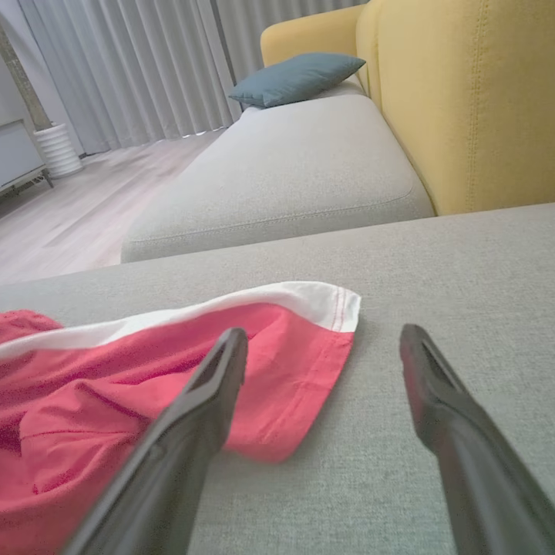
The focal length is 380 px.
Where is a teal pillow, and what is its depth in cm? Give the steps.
Pixel: (284, 83)
Edges: (238, 101), (355, 57)
Apparent size = sqrt((355 - 238)**2 + (101 - 57)**2) = 125 px
Real size ~ 53.3 cm
Depth = focal length * real size / apparent size = 380 * 53.3 / 125 = 162.0 cm
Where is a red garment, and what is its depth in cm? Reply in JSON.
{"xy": [4, 391], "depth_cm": 22.7}
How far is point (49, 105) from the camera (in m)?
3.30
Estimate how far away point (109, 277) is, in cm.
45.4
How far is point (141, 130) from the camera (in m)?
3.63
